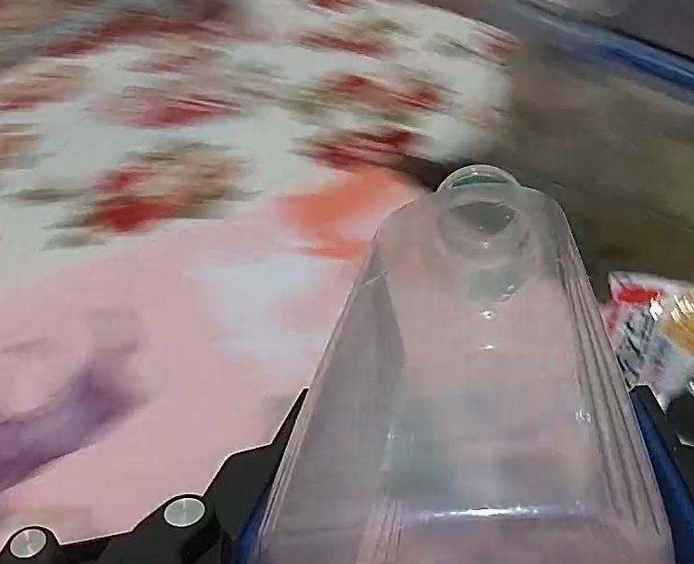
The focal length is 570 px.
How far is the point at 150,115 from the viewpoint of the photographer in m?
0.901

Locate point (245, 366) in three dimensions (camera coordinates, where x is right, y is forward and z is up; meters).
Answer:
(-0.071, 0.388, -0.057)

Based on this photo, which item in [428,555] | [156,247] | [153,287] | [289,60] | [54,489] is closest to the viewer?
[428,555]

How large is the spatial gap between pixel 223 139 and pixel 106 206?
0.724ft

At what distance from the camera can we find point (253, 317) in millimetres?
431

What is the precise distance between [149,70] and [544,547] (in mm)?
1208

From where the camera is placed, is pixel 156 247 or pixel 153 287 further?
pixel 156 247

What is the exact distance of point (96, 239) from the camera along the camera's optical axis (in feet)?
2.018

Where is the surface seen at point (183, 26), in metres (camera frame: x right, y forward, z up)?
(-0.449, 1.329, 0.637)

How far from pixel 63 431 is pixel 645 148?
0.603 m

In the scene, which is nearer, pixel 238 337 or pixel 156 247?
pixel 238 337

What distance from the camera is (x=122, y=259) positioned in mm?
490

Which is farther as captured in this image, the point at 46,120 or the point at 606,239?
the point at 46,120

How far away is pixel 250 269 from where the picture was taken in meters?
0.478

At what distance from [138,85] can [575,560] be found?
3.710ft

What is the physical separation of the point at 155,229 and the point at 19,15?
3.496 ft

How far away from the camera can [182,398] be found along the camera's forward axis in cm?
36.4

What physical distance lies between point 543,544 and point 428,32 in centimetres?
130.0

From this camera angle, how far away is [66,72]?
1.087m

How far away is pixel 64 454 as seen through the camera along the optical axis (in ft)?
1.048

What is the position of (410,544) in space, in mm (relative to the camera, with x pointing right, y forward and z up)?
(7, 74, -37)

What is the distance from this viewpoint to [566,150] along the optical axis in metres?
0.622

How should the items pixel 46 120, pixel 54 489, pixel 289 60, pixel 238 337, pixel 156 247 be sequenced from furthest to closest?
1. pixel 289 60
2. pixel 46 120
3. pixel 156 247
4. pixel 238 337
5. pixel 54 489
